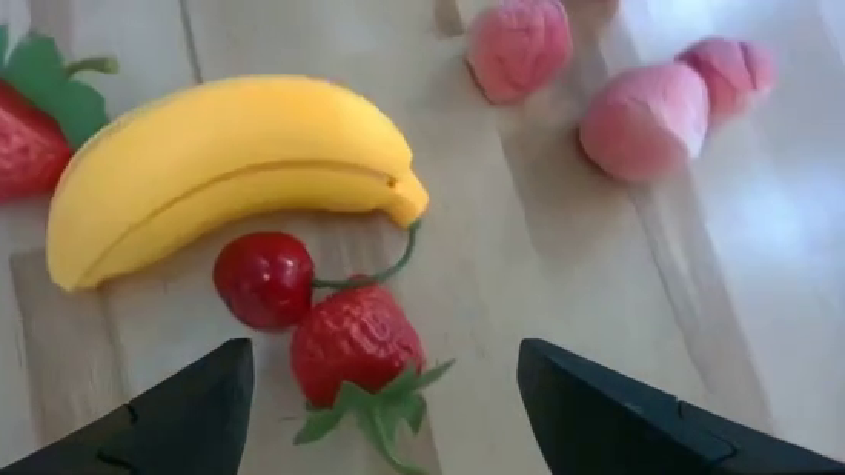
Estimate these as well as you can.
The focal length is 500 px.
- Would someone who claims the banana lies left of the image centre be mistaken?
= no
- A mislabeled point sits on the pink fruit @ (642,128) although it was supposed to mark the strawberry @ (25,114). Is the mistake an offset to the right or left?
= right
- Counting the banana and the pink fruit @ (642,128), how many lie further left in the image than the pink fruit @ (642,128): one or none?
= one
